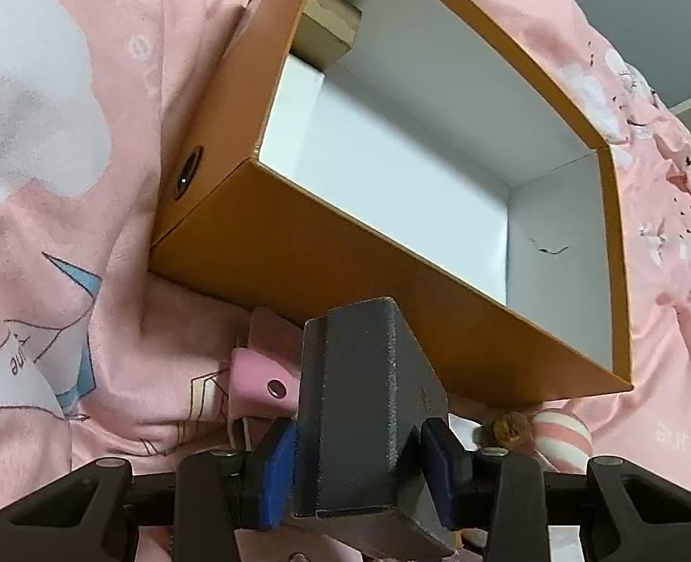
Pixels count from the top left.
Determine whether the pink bedspread @ (11, 228) is located at a distance greater than 7 cm from the camera.
yes
how far away is the spot at pixel (591, 368) from the camera in this shot
Reply in plain English.
Looking through the camera, the spot at pixel (591, 368) is about 28.5 cm away.
Is there a matte dark grey rectangular box in view?
yes
Find an orange carton. Give the pixel, then the depth in cm.
(363, 257), 20.6 cm
